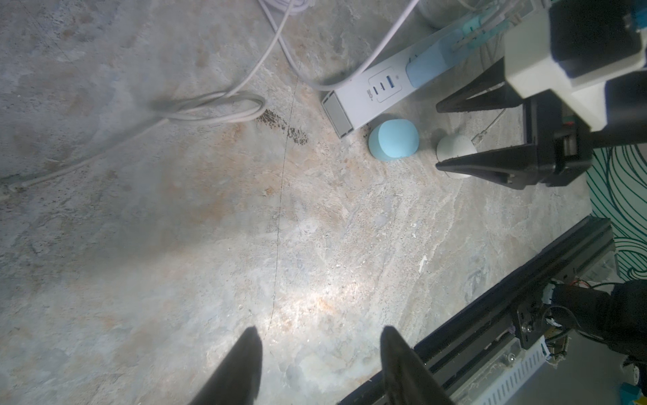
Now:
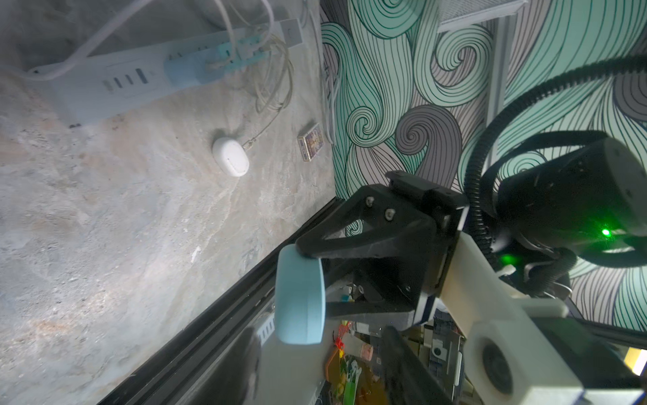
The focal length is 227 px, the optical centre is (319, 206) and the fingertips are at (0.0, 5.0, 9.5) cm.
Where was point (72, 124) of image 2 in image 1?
[345, 132]
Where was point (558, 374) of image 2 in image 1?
out of view
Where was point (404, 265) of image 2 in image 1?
out of view
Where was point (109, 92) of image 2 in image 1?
[370, 99]
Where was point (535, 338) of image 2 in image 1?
out of view
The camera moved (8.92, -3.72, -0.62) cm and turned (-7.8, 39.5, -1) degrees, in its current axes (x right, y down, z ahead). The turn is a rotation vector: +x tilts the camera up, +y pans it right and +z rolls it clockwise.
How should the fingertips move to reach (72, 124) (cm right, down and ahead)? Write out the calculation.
Match in image 1: (345, 132)
Lens distortion: small
Corrected for the turn = (345, 132) rotated by (7.8, -39.5, 1) degrees = (170, 76)
Shift in x = 170 - 72 = 98 px
Pixels from centre = 170 - 319 = -149 px
Depth = (focal length * move right - pixels from centre * move ahead) / shift = (227 * 8.92 - (-149) * (-0.62)) / 98 = (2024.84 - 92.38) / 98 = 1932.46 / 98 = 19.7 cm
Right of the camera ~ -21.4 cm
Down from the camera ~ -6.7 cm
From the fingertips = (right, down, depth) - fingertips = (-21.4, -6.7, 19.7) - (0.0, 5.0, 9.5) = (-21.4, -11.7, 10.2) cm
Between the fingers? no
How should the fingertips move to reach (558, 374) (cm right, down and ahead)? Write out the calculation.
Match in image 1: out of view, so can't triangulate
Estimated depth ~ 8.6 cm
Right of the camera ~ 9.1 cm
Down from the camera ~ 5.9 cm
From the fingertips = (right, down, depth) - fingertips = (9.1, 5.9, 8.6) - (0.0, 5.0, 9.5) = (9.1, 0.9, -0.9) cm
Between the fingers? no
